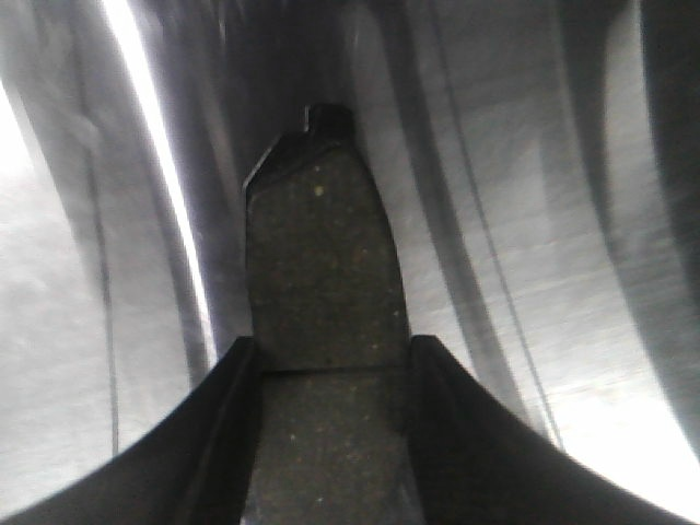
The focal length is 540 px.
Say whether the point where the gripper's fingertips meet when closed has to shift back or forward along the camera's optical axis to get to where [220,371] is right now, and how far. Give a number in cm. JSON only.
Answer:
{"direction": "back", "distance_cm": 2.2}

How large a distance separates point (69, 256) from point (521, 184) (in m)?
0.138

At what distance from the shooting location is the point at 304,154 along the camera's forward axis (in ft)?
0.358

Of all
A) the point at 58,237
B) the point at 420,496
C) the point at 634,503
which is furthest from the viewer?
the point at 58,237

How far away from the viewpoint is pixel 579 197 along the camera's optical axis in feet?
0.559

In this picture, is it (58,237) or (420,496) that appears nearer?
(420,496)

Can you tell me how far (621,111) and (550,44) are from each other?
3.1 centimetres

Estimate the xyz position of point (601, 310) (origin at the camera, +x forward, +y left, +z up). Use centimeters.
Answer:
(17.7, -8.7, -2.3)

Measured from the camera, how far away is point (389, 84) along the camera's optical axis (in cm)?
16.7

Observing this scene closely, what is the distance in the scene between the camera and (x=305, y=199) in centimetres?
10.8

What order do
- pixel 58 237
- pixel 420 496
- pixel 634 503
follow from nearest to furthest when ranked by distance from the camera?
pixel 634 503 → pixel 420 496 → pixel 58 237

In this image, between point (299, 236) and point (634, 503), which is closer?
point (634, 503)

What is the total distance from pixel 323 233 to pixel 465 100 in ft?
0.267

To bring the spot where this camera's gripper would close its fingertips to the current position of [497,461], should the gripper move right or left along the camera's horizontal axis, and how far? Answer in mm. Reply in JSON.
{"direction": "right", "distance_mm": 22}

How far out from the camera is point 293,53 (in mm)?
162

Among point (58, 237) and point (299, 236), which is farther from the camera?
point (58, 237)

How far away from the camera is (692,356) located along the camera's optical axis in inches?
7.08

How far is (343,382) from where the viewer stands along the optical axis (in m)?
0.110

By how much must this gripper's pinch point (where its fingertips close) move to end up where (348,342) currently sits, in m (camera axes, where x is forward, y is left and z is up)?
(-0.011, -0.003, 0.009)

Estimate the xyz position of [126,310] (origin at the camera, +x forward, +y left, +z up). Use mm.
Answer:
(164, 63, -21)

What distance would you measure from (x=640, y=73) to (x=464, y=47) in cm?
5.7

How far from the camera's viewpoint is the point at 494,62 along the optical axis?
16.5 cm

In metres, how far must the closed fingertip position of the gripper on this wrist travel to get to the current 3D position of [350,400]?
0.011

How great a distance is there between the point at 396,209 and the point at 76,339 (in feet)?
0.344

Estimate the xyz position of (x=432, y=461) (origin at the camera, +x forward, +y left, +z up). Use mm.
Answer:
(98, -18, -40)

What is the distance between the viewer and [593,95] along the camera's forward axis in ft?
0.551

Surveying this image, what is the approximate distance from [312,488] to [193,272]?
7.9cm
